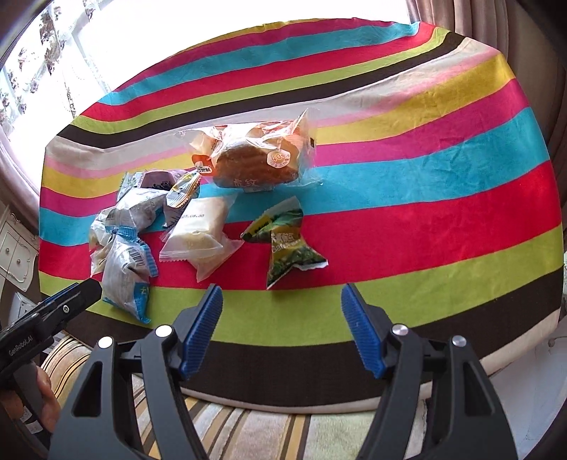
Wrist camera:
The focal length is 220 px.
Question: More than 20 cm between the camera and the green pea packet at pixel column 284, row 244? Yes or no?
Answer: No.

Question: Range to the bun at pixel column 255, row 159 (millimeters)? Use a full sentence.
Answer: The distance between the lens and the bun at pixel column 255, row 159 is 177 mm.

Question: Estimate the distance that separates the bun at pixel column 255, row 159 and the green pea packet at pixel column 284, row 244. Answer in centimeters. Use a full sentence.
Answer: A straight line from the bun at pixel column 255, row 159 to the green pea packet at pixel column 284, row 244 would be 7.9 cm long.

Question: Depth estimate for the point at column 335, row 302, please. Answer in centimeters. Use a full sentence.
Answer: From where the picture was taken, the point at column 335, row 302 is about 15.0 cm away.

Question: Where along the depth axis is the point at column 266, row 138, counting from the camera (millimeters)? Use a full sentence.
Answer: The camera sees the point at column 266, row 138 at a depth of 170 mm.

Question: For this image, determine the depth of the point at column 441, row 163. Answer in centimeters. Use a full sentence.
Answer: From the lens, the point at column 441, row 163 is about 19.1 cm away.

